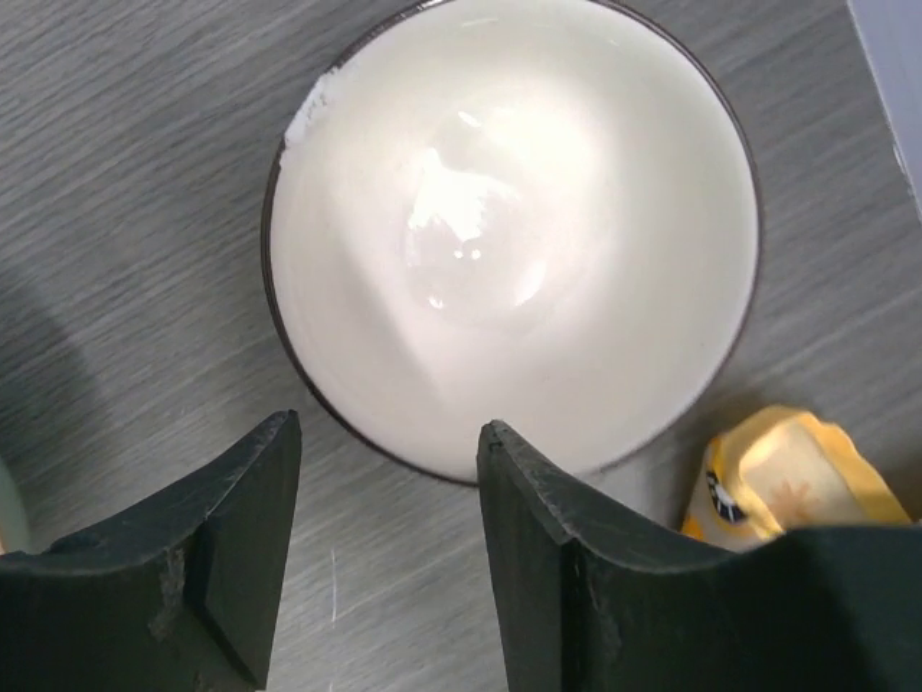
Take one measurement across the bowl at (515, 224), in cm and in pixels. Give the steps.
True size ~ 11.1 cm
Opposite edges: (262, 240), (758, 240)
Apparent size = 758 - 262 = 496 px
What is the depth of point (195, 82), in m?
0.182
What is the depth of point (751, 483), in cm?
18.8
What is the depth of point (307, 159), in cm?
12.9
